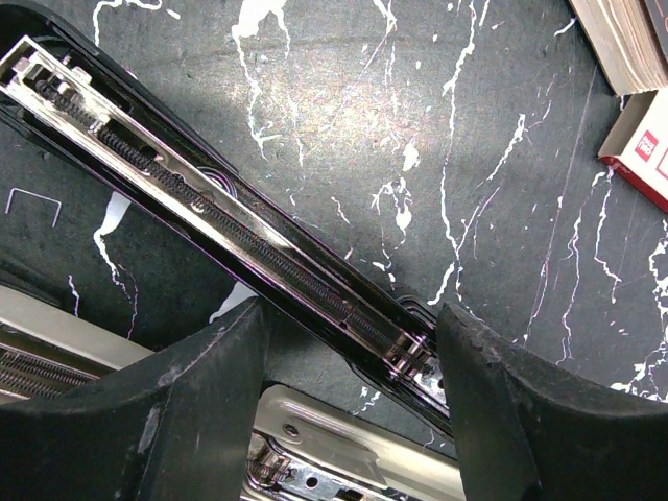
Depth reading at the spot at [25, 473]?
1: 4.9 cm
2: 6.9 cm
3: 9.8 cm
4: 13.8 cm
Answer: 1
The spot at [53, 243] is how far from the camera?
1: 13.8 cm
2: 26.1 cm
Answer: 1
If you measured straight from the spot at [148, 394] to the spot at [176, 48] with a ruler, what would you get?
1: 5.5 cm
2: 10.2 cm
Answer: 2
